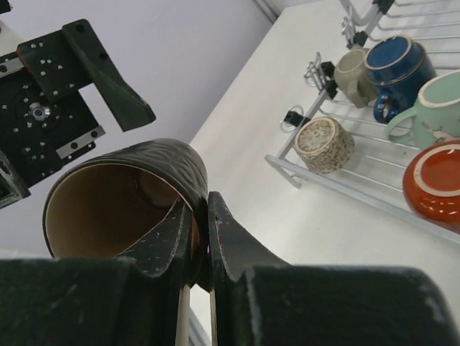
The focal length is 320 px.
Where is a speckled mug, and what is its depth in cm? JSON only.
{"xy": [324, 144], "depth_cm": 40.0}
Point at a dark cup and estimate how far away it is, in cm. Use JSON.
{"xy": [111, 198], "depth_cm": 16.8}
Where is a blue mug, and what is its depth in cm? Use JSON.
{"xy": [399, 66], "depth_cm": 33.4}
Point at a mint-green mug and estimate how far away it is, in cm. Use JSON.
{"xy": [438, 113], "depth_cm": 29.6}
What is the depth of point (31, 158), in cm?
25.3
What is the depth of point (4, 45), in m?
0.254
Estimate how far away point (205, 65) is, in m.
0.872
